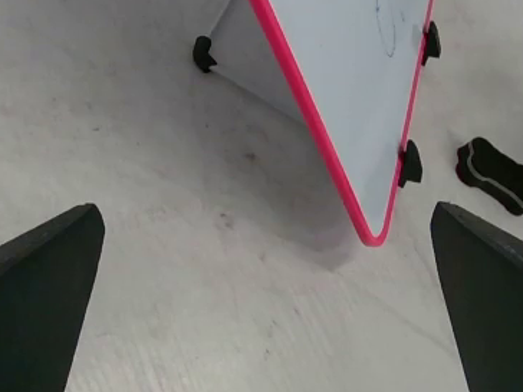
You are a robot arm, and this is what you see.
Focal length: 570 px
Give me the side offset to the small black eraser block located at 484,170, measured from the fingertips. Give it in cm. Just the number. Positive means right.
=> +16.7
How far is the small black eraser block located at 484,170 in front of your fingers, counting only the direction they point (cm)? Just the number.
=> 18.6
